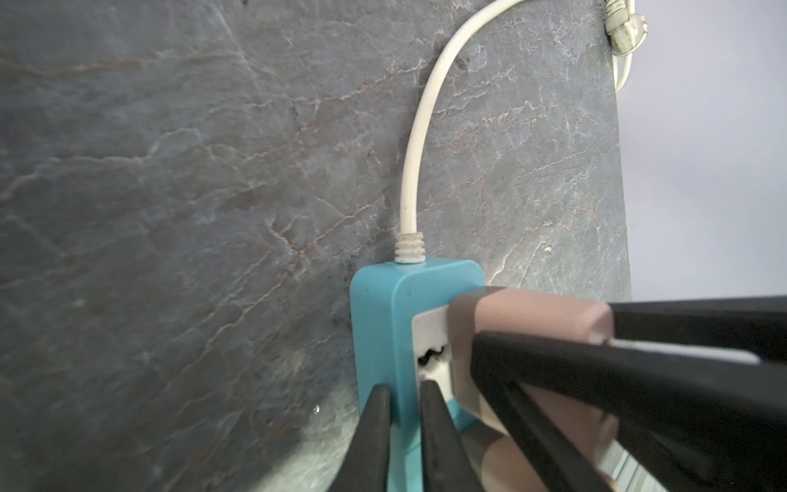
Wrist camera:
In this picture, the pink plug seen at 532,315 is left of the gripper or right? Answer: Right
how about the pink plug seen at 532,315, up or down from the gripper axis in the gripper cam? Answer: Up
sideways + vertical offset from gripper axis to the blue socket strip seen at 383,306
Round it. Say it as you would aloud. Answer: Left by zero inches, then up by one inch
